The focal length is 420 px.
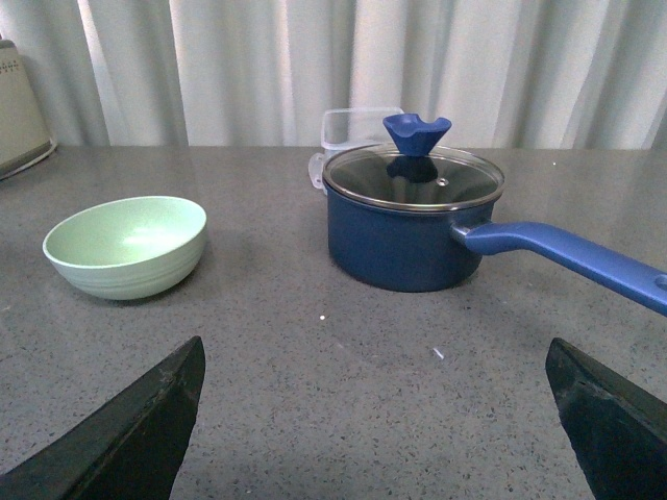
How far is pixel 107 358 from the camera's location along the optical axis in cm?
31.1

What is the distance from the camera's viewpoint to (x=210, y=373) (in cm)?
30.0

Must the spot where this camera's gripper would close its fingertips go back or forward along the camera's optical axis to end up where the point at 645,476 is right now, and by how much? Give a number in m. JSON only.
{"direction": "back", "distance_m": 0.028}

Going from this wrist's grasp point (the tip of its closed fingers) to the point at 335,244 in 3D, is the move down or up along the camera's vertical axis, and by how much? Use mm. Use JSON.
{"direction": "up", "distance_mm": 33}

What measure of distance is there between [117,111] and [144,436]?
0.828 metres

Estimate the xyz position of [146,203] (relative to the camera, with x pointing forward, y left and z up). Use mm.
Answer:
(428, 194, 53)

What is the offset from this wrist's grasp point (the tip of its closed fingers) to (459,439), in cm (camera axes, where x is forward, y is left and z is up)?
(15.4, -6.9, -9.1)

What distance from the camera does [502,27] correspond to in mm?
664

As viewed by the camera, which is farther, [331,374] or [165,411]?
[331,374]

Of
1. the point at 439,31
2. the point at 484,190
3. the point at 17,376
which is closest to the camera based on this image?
the point at 17,376

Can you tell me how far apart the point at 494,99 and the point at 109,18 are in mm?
661

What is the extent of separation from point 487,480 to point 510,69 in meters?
0.689

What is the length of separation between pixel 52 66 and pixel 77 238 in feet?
1.736

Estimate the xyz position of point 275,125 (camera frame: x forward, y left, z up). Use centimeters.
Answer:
(77.7, 11.0, 24.3)

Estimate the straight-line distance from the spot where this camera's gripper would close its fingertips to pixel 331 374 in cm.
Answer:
20.9

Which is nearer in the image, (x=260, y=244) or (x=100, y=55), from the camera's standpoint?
(x=260, y=244)

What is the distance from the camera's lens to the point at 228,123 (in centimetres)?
77.1

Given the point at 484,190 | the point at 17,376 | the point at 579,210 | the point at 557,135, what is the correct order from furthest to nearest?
1. the point at 557,135
2. the point at 579,210
3. the point at 484,190
4. the point at 17,376

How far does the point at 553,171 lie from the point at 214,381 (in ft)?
2.043

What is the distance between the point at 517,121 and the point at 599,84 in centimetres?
15.0

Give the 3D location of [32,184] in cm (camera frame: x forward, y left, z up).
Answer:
(62.0, 45.5, 10.6)

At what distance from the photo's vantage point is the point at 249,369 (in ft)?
0.994

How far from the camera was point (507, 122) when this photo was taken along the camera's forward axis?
30.21 inches

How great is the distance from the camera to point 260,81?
2.424ft

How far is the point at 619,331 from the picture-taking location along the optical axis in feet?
1.111

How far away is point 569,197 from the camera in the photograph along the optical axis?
0.581m

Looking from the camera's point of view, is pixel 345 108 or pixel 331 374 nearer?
pixel 331 374
